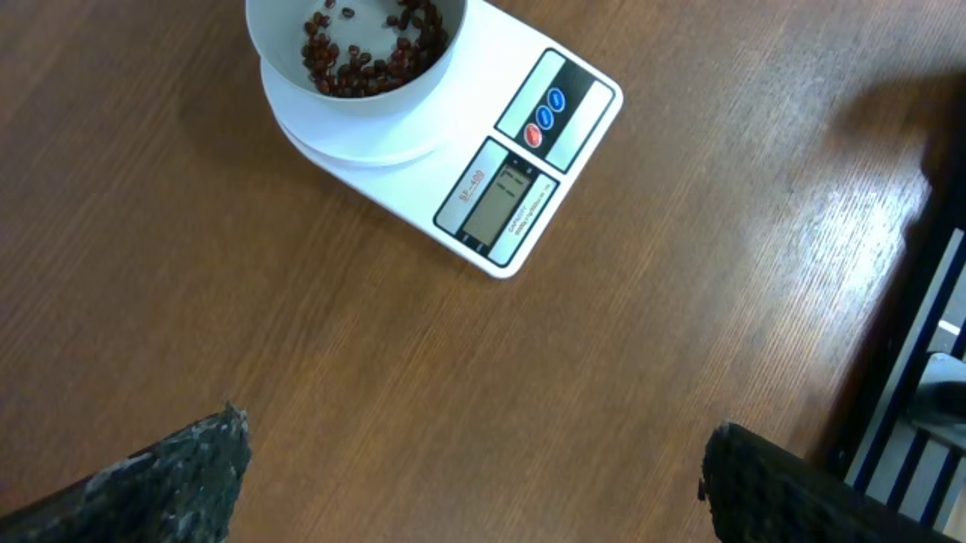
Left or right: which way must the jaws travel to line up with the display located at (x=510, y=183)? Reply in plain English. With the gripper as reference, the display located at (x=510, y=183) sits to the right.
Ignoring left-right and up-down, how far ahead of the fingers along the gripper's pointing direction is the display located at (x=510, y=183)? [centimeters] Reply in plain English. Ignoring sideways offset, the display located at (x=510, y=183) is ahead of the fingertips along the gripper's pointing direction by 23.6 cm.
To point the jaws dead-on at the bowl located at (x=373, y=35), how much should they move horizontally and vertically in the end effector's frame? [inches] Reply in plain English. The in-plane displacement from the gripper axis to the bowl located at (x=373, y=35) amounts to 2.7 in to the left and 2.8 in up.
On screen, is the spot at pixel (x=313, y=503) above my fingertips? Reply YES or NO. NO.
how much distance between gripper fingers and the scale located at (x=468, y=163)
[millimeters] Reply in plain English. The gap from the gripper tips to the scale located at (x=468, y=163) is around 240 mm.
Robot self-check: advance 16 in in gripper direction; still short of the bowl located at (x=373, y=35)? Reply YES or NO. NO
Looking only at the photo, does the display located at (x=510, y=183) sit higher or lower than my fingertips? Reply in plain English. The display located at (x=510, y=183) is higher in the photo.
